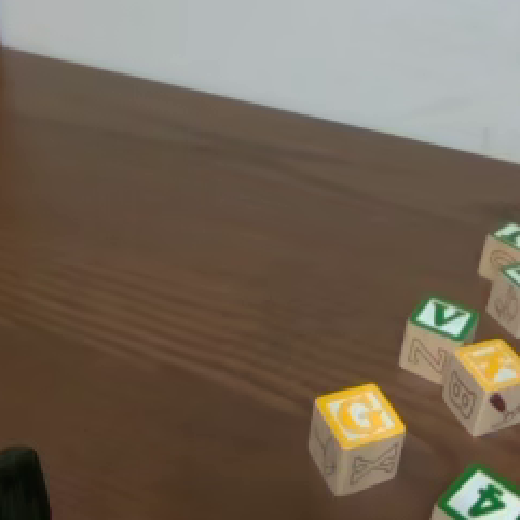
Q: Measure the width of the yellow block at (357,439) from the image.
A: approximately 4.5cm
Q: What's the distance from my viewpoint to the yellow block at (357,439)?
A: approximately 28.1cm
